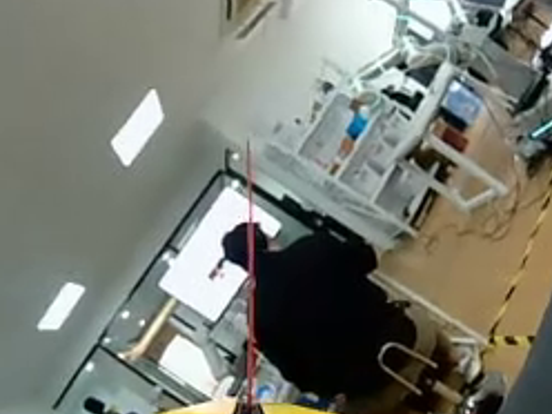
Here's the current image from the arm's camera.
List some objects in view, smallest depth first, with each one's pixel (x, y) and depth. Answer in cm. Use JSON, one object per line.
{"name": "white ceiling light", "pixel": [148, 116], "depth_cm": 391.0}
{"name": "white ceiling light", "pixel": [70, 294], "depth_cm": 459.4}

